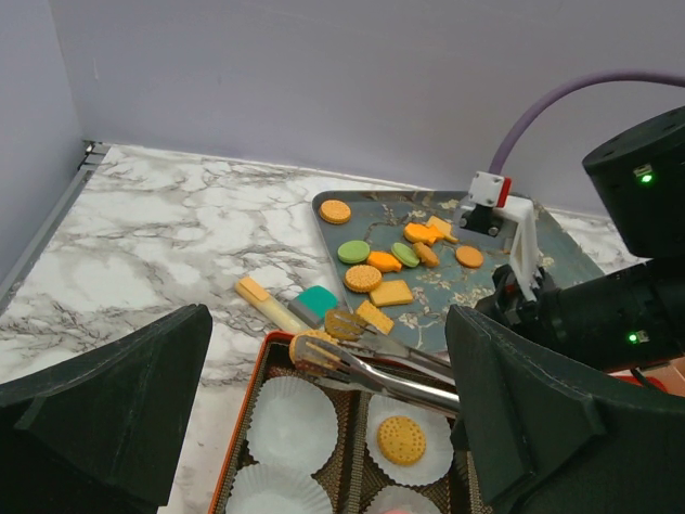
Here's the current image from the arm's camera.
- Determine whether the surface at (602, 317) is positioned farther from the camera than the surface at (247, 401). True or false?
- false
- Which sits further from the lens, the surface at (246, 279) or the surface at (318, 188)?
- the surface at (318, 188)
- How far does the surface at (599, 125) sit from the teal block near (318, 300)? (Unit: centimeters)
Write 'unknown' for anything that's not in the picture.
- 58.5 cm
